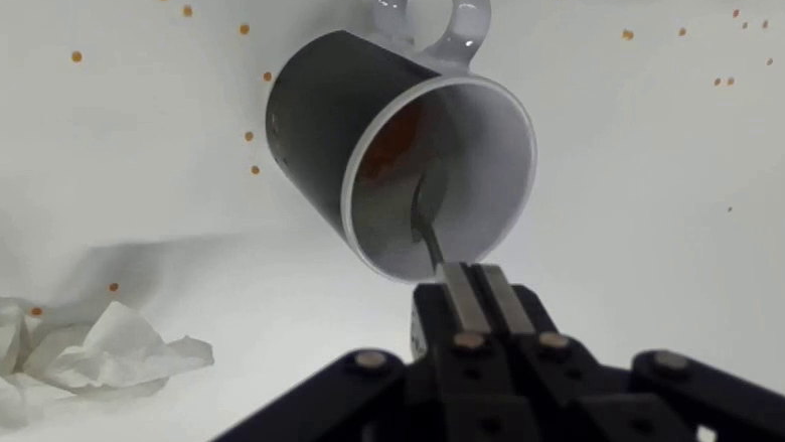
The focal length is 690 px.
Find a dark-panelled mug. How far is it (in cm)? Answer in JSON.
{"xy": [383, 114], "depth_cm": 24.4}
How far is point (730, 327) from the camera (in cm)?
59.2
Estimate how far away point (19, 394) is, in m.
0.31
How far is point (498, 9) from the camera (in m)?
0.36
